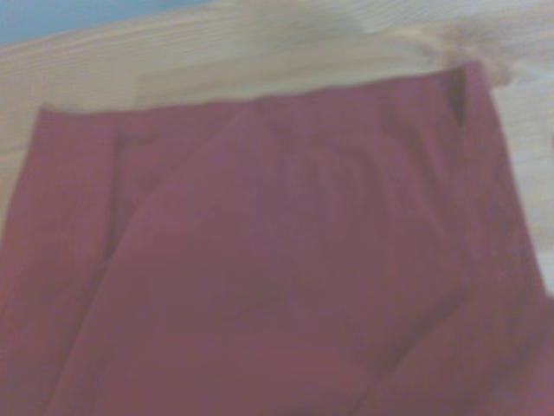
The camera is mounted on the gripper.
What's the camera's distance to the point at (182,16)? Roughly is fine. approx. 13 inches
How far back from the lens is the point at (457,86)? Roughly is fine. approx. 11 inches
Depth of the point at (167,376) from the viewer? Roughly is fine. approx. 10 inches
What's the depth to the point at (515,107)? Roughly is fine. approx. 11 inches
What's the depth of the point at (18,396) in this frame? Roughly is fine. approx. 11 inches
